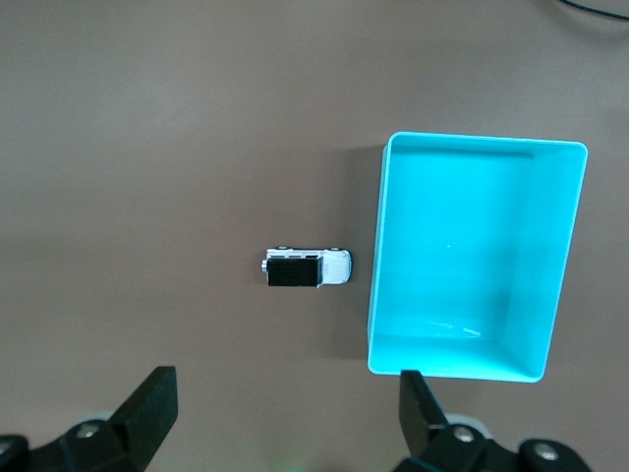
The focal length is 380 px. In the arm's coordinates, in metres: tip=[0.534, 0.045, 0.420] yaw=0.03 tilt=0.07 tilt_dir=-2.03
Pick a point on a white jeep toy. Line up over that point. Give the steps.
White jeep toy: pixel (307, 267)
Where the gripper would land: (316, 226)
Gap right in the image ≈ -0.013 m
Gap up in the image ≈ -0.052 m
Image right, in the arm's axes = (cos(yaw), sin(yaw)) = (cos(0.03), sin(0.03)) = (1.000, 0.030)
Image up, in the arm's axes = (-sin(yaw), cos(yaw)) = (-0.030, 1.000)
Move = gap right × image right + gap up × image up = -0.013 × (1.000, 0.030) + (-0.052) × (-0.030, 1.000) = (-0.011, -0.052) m
Target = tip + move = (0.534, 0.045) + (-0.011, -0.052) = (0.523, -0.007) m
Distance to move = √((-0.011)² + (-0.052)²) = 0.053 m
Lined up to begin with (within 0.02 m)? 0.053 ≥ 0.02, so no
